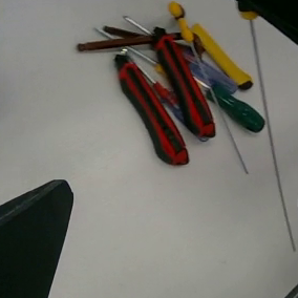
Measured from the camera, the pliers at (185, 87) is 52.2 cm away.
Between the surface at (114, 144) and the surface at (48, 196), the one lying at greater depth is the surface at (114, 144).
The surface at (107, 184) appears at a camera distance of 47.8 cm.
